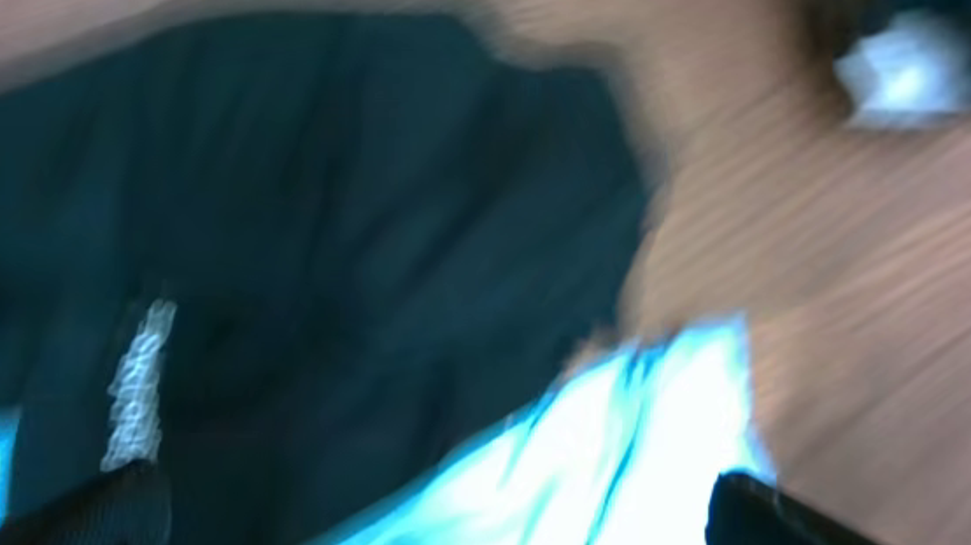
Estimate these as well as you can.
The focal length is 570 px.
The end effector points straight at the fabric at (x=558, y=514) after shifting 58 mm to the right and 154 mm down.
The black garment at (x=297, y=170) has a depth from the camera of 257 mm.
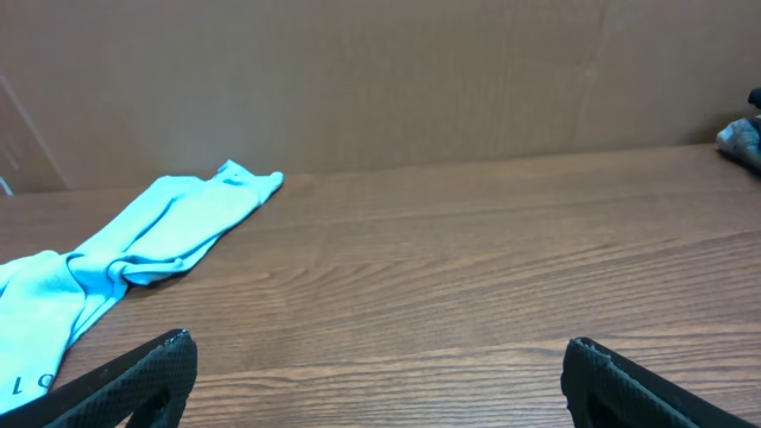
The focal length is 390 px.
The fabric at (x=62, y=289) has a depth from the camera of 354 mm.
